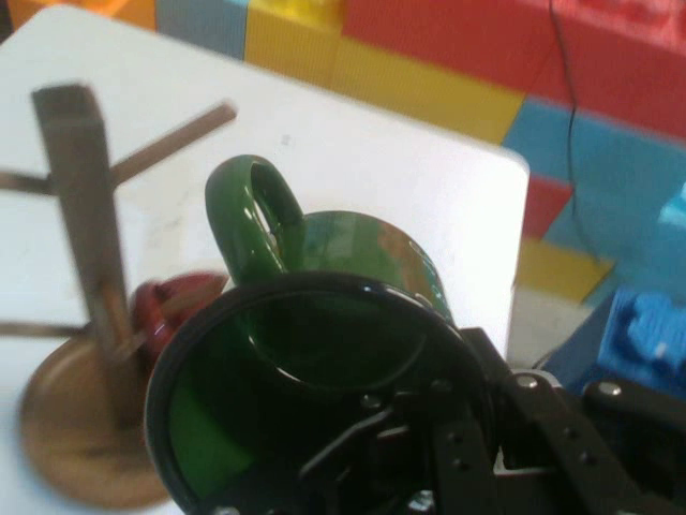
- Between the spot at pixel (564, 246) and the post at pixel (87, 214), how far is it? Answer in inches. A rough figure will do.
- 43 inches
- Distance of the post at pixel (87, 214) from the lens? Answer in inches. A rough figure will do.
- 11 inches
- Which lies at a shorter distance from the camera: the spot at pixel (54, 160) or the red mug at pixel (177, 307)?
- The spot at pixel (54, 160)
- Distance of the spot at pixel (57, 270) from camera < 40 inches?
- Yes
